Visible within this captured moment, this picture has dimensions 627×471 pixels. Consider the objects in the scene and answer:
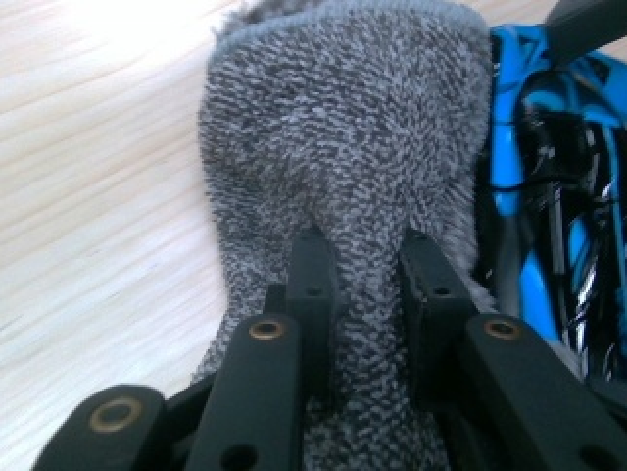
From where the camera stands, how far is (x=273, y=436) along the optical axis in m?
0.049

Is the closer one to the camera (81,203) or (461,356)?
(461,356)

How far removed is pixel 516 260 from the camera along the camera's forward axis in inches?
4.49

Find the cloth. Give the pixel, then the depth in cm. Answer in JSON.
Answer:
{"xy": [345, 148], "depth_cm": 9.0}

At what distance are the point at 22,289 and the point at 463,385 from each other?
116 millimetres

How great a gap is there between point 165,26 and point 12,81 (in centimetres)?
5.5

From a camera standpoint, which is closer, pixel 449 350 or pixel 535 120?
pixel 449 350

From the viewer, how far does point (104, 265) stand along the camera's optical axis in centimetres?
12.4

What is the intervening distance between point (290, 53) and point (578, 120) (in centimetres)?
9.0

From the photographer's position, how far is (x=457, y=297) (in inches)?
2.71

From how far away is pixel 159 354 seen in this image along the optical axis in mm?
118

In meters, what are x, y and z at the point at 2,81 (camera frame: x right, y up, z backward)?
(-0.102, 0.050, -0.140)

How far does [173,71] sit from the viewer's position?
15.2 centimetres

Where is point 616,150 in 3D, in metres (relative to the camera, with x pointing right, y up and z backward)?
(0.087, 0.025, -0.120)

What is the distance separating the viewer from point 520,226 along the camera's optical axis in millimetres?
118

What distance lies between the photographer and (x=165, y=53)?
0.504 feet

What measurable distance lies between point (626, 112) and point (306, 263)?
0.137 m

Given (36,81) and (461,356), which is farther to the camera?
(36,81)
